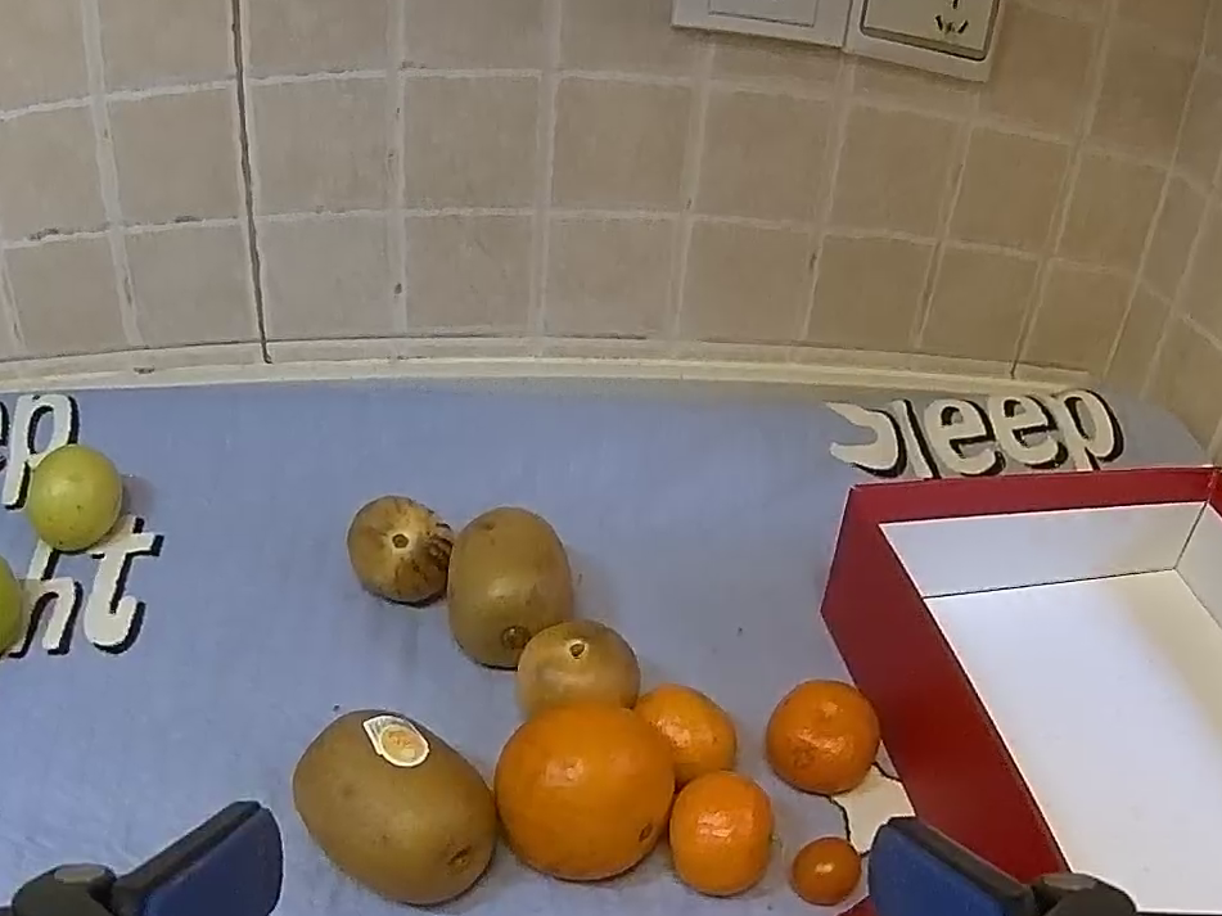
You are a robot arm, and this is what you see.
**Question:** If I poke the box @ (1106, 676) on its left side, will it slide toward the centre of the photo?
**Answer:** no

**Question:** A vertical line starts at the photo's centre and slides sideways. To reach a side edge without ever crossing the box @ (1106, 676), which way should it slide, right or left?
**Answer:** left

